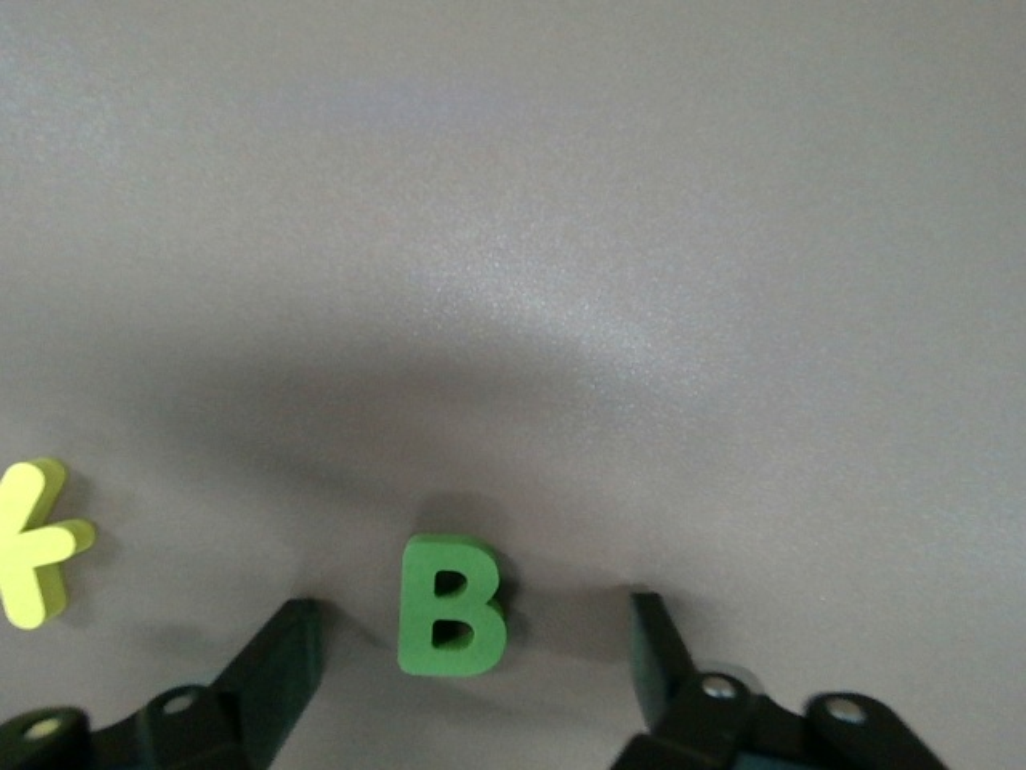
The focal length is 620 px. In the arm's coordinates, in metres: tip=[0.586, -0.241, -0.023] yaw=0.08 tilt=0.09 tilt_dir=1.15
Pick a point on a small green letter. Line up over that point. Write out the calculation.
Small green letter: pixel (451, 613)
Spot straight below the gripper: (475, 613)
Error right in the picture ≈ -0.005 m
Error up in the picture ≈ 0.010 m
Picture right, in the arm's axes = (cos(yaw), sin(yaw)) = (cos(0.08), sin(0.08)) = (0.997, 0.080)
Picture up, in the arm's axes = (-sin(yaw), cos(yaw)) = (-0.080, 0.997)
Move = error right × picture right + error up × picture up = -0.005 × (0.997, 0.080) + 0.010 × (-0.080, 0.997) = (-0.006, 0.010) m
Target = tip + move = (0.586, -0.241) + (-0.006, 0.010) = (0.580, -0.231) m
Length of the move = √((-0.006)² + 0.010²) = 0.012 m
Lined up before the move (within 0.02 m)? 0.012 < 0.02, so yes
